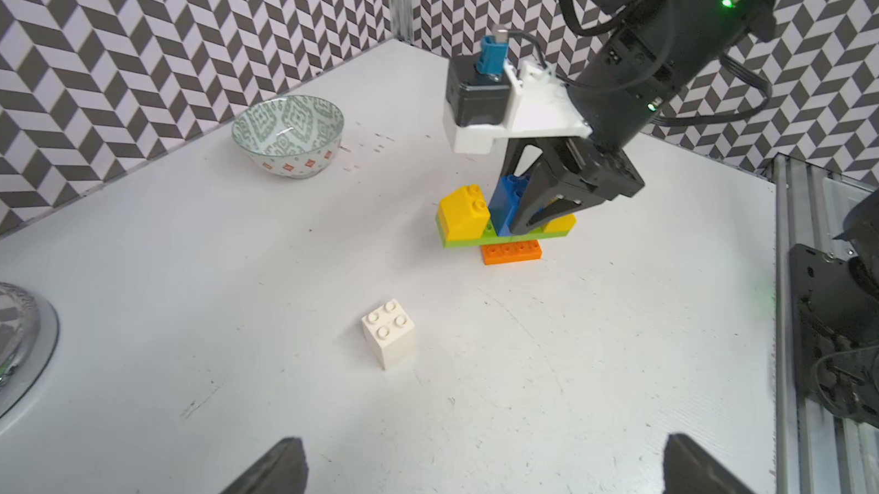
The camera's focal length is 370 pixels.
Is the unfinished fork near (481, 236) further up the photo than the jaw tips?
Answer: yes
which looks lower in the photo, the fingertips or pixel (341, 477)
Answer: pixel (341, 477)
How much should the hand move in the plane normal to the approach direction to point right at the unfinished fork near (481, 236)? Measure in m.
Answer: 0.019m right; 0.066m down
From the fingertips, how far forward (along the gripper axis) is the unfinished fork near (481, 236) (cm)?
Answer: 23.1cm
